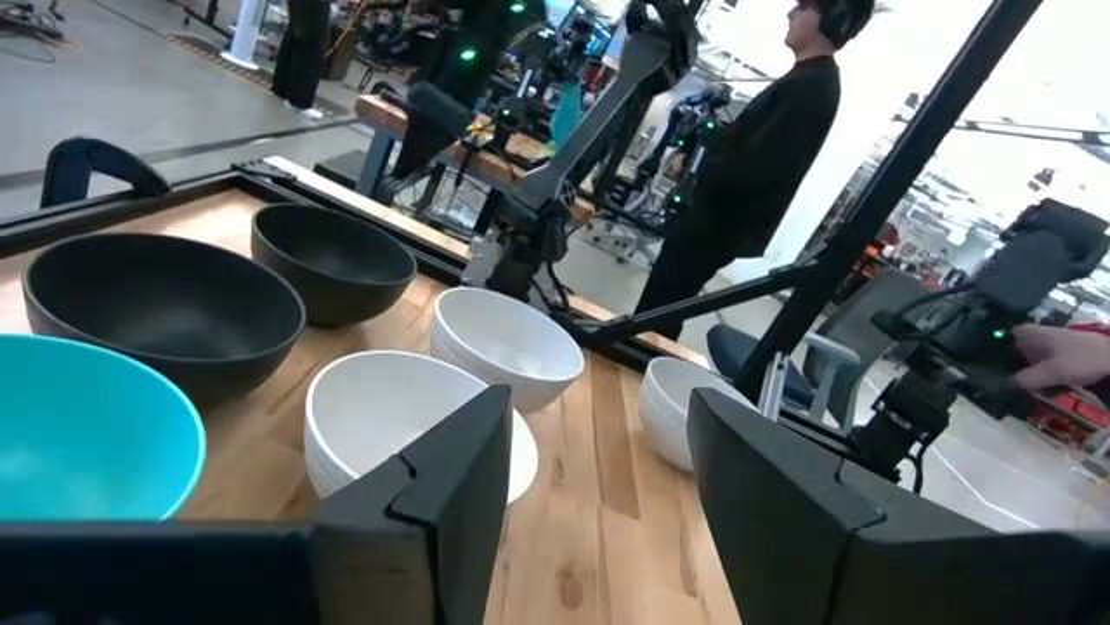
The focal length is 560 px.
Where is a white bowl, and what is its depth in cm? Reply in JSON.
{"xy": [498, 339], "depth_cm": 58.9}
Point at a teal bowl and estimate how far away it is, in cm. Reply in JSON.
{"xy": [101, 427], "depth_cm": 28.9}
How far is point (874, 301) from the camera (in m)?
2.354
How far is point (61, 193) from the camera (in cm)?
53.9
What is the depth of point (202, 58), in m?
4.443
